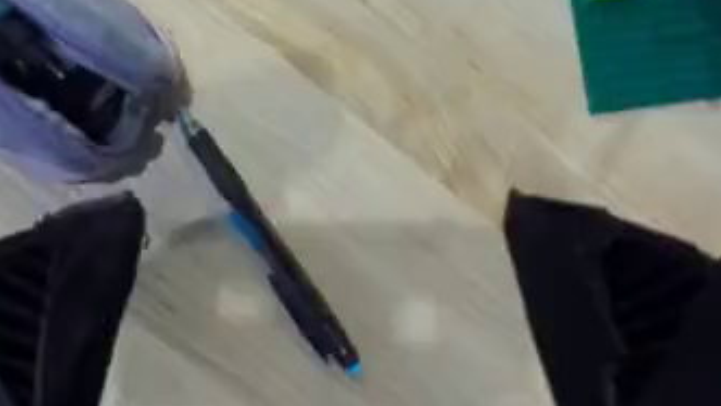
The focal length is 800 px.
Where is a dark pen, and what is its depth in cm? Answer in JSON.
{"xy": [289, 278], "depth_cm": 36.1}
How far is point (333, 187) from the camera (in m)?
0.374
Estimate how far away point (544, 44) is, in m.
0.396
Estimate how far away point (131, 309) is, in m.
0.355
